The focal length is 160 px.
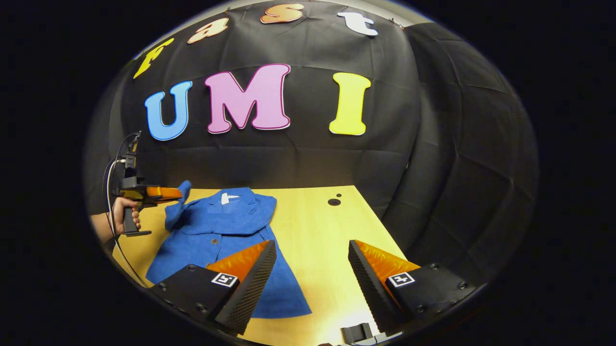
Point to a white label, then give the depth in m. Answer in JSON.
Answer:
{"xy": [226, 197], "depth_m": 0.645}

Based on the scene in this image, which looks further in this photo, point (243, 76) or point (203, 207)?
point (203, 207)

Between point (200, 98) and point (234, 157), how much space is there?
14.26 inches

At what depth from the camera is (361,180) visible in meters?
0.806

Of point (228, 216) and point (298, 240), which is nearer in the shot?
point (298, 240)

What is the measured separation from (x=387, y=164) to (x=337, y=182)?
31.1 centimetres

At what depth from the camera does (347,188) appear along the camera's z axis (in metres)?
0.777

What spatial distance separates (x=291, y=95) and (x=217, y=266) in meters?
0.629

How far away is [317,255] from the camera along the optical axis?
1.260 ft

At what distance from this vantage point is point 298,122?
59.2 centimetres

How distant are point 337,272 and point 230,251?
305 mm

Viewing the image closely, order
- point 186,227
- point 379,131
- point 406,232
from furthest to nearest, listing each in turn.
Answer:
point 406,232 → point 379,131 → point 186,227

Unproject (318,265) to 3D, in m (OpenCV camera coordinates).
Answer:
(0.025, 0.269, 0.347)

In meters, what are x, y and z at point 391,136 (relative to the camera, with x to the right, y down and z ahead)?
(0.433, -0.238, 0.692)

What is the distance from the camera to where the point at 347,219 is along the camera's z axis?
53.6cm

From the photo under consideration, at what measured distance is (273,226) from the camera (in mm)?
501

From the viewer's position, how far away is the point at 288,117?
0.571 meters

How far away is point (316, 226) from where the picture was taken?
1.668ft
